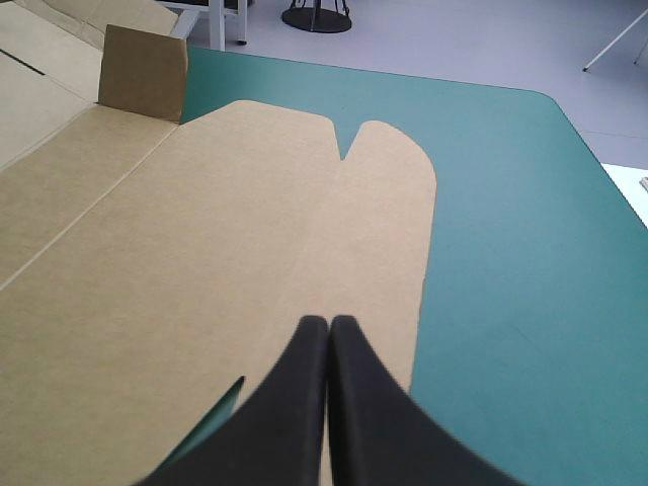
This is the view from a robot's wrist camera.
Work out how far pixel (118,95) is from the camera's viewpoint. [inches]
20.5 inches
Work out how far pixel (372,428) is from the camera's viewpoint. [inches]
2.9 inches
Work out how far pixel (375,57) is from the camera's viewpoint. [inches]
102.5 inches
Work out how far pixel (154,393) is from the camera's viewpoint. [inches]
11.4 inches
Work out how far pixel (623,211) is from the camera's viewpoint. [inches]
20.3 inches
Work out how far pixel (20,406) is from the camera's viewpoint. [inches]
10.8 inches
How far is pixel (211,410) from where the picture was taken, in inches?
11.4 inches
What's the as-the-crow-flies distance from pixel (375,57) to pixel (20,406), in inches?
100.5 inches
